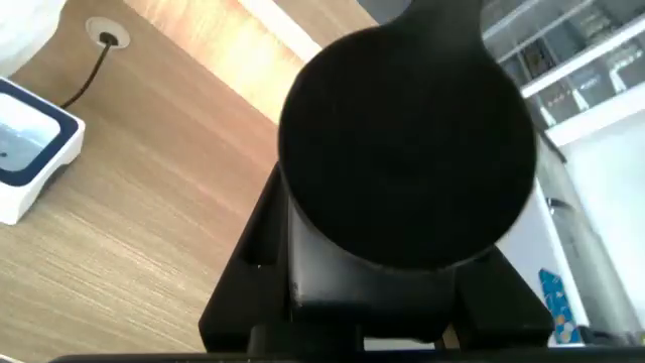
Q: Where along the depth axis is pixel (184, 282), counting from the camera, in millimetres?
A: 431 mm.
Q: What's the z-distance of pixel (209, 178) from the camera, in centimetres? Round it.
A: 52 cm.
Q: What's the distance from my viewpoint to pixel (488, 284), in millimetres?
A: 80 mm.
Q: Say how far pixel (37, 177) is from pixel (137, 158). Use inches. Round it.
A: 5 in.
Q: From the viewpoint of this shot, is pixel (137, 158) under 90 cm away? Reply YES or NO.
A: YES.
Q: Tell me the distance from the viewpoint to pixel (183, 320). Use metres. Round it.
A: 0.41 m.
